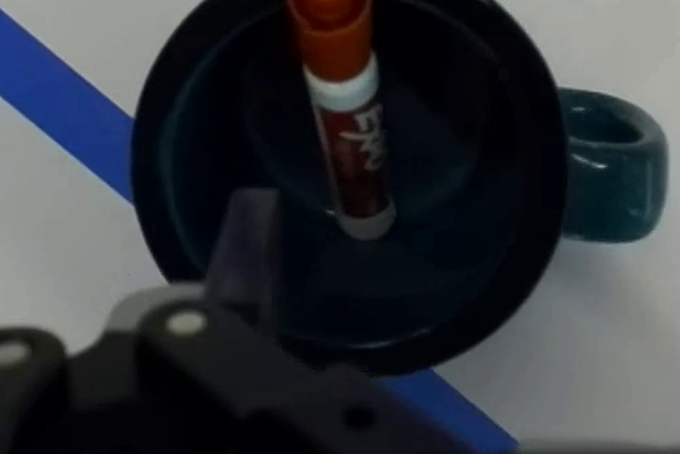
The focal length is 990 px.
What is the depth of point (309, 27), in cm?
20.5
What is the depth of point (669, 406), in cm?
33.8
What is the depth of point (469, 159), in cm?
29.4
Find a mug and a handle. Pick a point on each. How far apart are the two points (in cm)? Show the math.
Mug: at (529, 160), depth ≈ 22.1 cm
Handle: at (620, 154), depth ≈ 24.0 cm
Offset across the image ≈ 2.5 cm
Depth offset = 24.0 - 22.1 = 1.9 cm
Total distance = sqrt(offset across the image^2 + depth offset^2) = sqrt(2.5^2 + 1.9^2) = 3.1 cm
